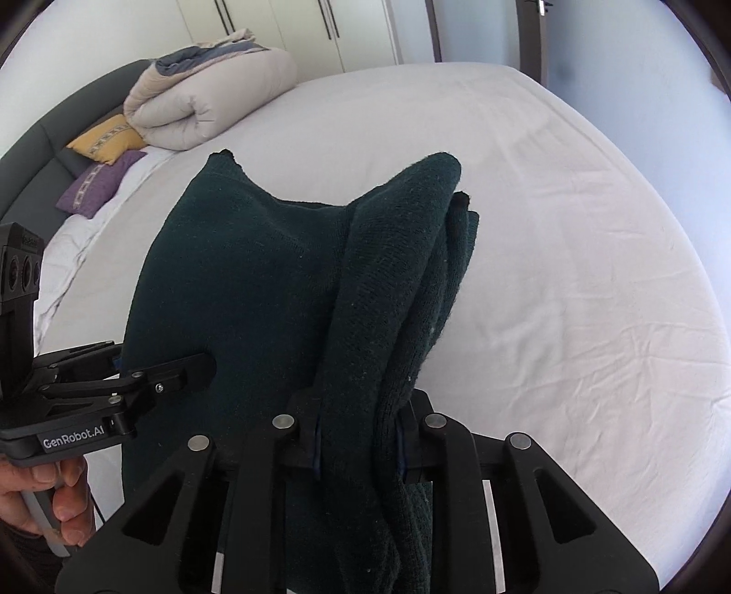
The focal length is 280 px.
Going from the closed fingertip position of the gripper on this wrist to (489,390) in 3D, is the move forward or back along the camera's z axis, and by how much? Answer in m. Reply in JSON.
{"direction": "forward", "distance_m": 0.086}

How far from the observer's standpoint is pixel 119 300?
39.9 cm

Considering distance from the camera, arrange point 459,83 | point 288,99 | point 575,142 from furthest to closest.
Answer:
point 288,99 → point 459,83 → point 575,142

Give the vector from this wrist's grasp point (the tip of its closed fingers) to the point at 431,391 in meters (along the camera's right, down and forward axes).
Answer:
(0.061, 0.044, 0.098)

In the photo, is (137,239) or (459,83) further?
(459,83)

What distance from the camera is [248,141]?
67.1 cm

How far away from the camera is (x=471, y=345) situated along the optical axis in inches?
9.54

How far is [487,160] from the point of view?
394 millimetres

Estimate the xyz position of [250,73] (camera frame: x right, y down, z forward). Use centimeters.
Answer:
(-42.3, -87.4, 78.7)

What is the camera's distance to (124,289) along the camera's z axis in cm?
41.6

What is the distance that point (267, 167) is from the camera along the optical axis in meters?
0.526

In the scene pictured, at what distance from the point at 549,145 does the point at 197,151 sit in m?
1.027

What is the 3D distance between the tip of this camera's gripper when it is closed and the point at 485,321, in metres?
0.172

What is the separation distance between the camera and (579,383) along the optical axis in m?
0.190

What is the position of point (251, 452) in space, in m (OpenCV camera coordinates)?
(-0.028, 0.041, 0.062)

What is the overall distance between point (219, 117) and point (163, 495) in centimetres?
108.2

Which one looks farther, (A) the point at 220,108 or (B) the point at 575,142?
(A) the point at 220,108

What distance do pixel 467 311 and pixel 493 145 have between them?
0.361 m

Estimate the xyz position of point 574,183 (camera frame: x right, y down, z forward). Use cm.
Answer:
(34.2, -18.1, 32.4)

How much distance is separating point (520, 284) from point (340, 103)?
2.492 feet

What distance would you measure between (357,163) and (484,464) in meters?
0.485

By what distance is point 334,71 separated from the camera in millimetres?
1597

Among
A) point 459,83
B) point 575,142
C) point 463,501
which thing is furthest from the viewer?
point 459,83

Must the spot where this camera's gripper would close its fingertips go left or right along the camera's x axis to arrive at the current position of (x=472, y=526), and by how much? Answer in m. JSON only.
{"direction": "right", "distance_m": 0.022}

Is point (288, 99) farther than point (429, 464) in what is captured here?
Yes

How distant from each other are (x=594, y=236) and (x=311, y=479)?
0.399 m

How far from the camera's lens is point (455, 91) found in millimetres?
631
